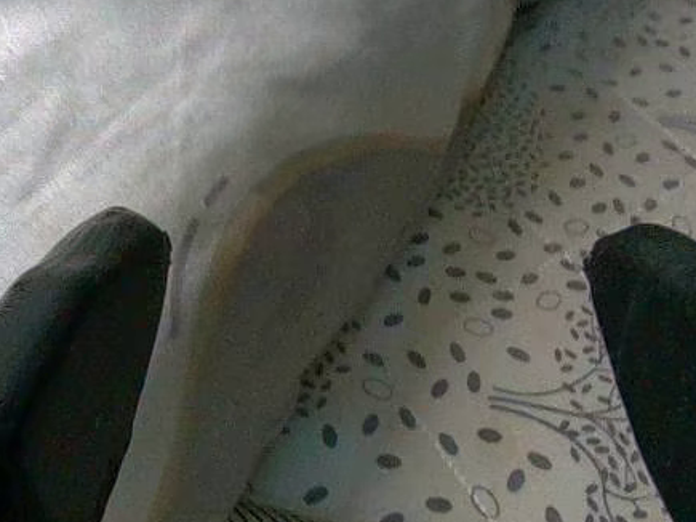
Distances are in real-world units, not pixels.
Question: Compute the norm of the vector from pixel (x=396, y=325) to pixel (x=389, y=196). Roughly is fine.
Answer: 3 inches.

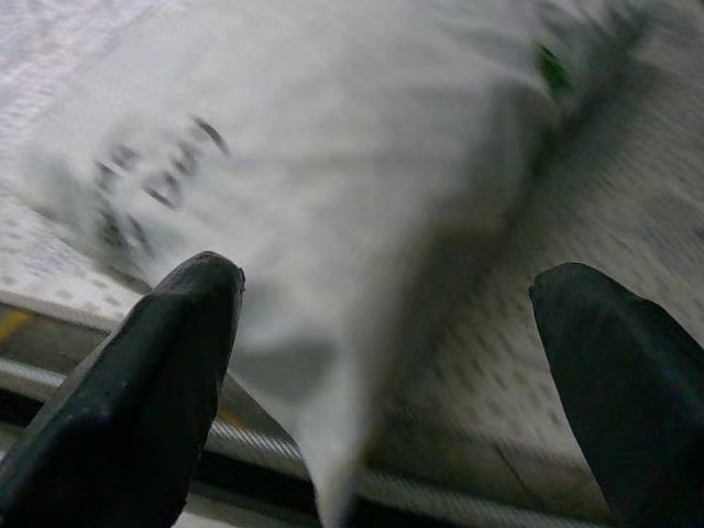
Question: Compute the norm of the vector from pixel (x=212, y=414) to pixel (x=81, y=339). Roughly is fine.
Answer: 13 inches.

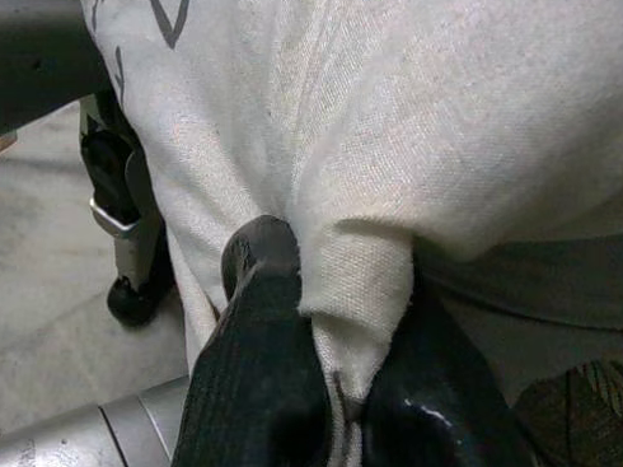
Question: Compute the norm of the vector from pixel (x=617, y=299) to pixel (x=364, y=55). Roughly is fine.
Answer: 3 inches.

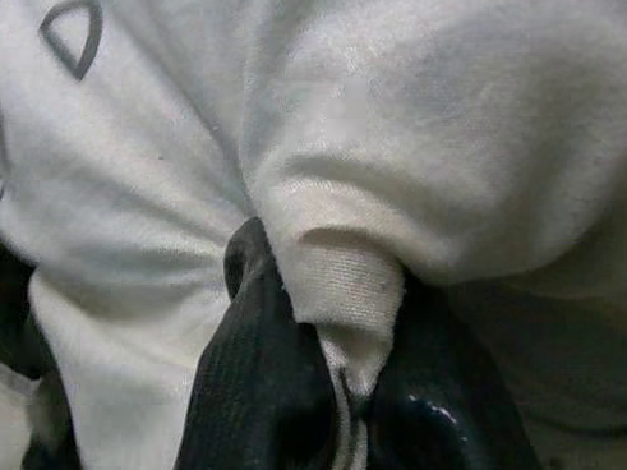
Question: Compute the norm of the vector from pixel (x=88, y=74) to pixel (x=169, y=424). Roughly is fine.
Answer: 3 inches.

